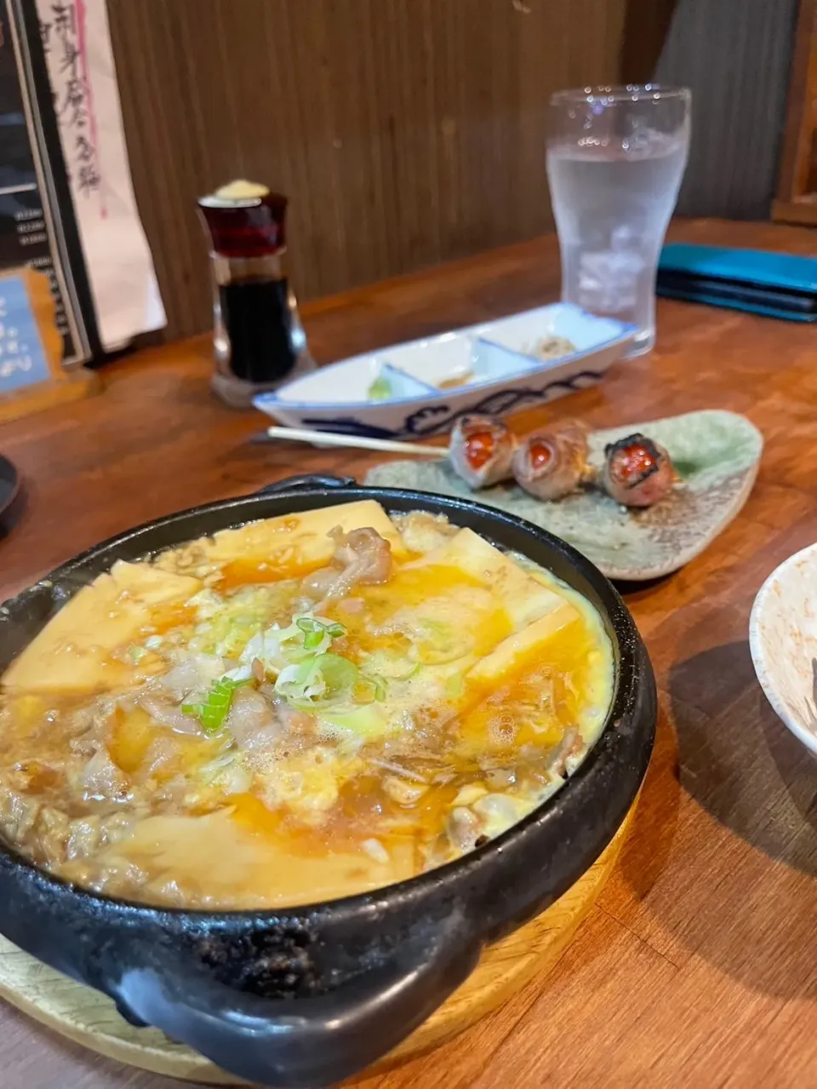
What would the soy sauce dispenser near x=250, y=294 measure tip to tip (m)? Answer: Approximately 0.115 m.
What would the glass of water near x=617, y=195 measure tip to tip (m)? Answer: Approximately 0.143 m.
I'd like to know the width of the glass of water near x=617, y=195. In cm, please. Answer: Probably around 6.6 cm.
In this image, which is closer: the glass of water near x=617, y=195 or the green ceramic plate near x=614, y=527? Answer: Should be the green ceramic plate.
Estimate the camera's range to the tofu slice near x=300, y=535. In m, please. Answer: About 0.501 m.
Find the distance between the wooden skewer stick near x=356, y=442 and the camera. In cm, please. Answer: Depth: 61.9 cm.
